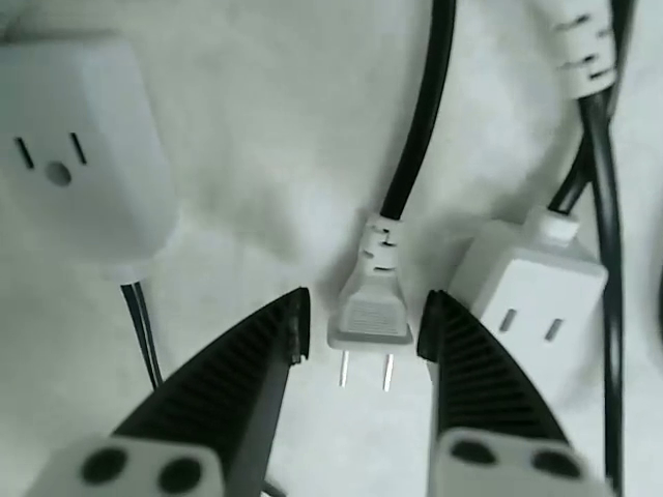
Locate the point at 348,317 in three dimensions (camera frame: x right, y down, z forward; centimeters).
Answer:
(0.6, 2.1, 12.9)

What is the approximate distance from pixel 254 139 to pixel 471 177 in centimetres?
5.6

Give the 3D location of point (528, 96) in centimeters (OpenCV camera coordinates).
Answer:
(4.7, -3.3, 10.9)

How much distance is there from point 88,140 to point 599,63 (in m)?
0.10

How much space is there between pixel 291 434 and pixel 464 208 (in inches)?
4.24

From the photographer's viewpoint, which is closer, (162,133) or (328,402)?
(162,133)

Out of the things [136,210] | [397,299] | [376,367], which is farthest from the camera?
[376,367]

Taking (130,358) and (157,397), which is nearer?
(157,397)

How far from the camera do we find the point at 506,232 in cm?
12.0

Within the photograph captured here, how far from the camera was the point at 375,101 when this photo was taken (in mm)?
112

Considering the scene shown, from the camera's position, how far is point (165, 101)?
0.12 metres

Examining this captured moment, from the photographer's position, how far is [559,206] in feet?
0.39

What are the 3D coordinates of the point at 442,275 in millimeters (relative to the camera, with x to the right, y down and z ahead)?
(34, 10, 136)

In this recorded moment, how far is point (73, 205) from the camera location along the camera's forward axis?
0.342 feet

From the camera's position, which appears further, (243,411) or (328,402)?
(328,402)

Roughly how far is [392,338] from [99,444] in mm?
76

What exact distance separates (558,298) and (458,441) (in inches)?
2.31

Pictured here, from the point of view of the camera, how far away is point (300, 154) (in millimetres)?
119

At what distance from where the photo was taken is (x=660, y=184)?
118 mm

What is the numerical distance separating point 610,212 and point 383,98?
0.06m

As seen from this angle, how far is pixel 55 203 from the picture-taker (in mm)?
104

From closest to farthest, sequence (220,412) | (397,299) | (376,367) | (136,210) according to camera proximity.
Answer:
(220,412), (136,210), (397,299), (376,367)

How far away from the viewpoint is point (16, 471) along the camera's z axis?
19.7cm
